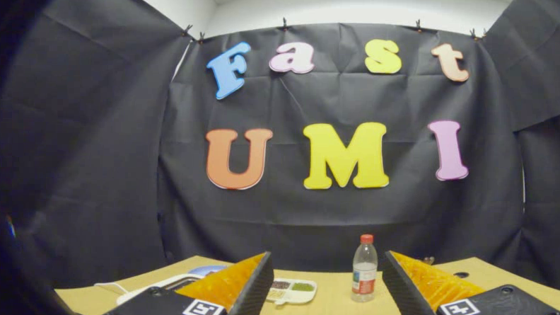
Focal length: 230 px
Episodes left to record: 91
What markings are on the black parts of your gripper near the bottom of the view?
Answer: They carry square black-and-white printed markers.
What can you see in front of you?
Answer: My gripper's two fingers reach over a light wooden table holding a clear bottle and a white dish, with colourful letters on a black cloth behind.
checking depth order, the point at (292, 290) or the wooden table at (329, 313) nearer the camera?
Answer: the wooden table
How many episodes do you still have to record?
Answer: 91 episodes
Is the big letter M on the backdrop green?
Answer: No, it's yellow.
